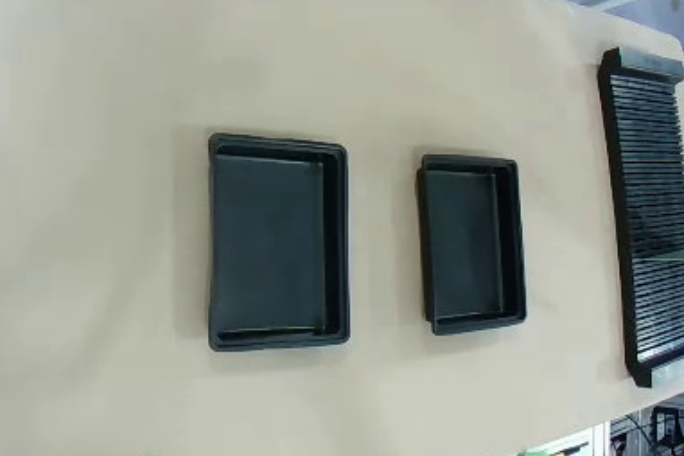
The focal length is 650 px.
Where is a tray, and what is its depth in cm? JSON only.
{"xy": [279, 271], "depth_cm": 61.0}
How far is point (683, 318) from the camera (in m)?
0.908
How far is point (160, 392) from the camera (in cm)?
55.3
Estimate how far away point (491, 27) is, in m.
0.747
